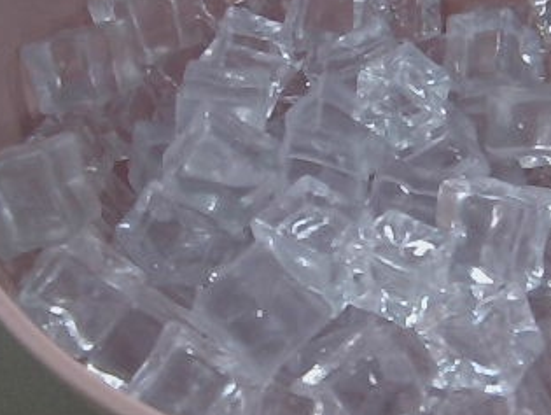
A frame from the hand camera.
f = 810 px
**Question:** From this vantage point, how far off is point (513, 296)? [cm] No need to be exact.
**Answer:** About 19 cm.

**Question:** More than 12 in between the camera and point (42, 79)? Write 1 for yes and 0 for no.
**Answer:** 0

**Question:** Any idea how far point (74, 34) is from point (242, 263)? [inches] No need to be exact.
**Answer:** About 4 in.

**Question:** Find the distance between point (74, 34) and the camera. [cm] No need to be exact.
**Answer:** About 23 cm.

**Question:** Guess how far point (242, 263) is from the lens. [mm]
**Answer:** About 185 mm.

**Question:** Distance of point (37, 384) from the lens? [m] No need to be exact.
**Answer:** About 0.24 m.

